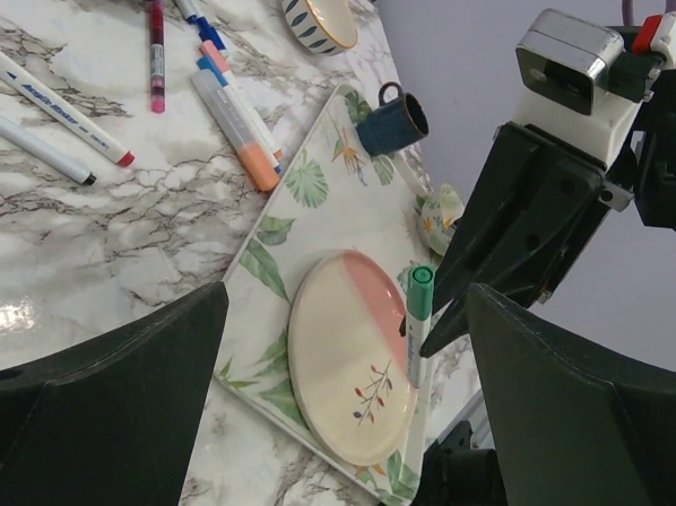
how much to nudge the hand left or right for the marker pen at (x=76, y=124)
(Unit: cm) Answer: 17.9 cm to the left
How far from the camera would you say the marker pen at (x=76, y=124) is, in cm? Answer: 28.2 cm
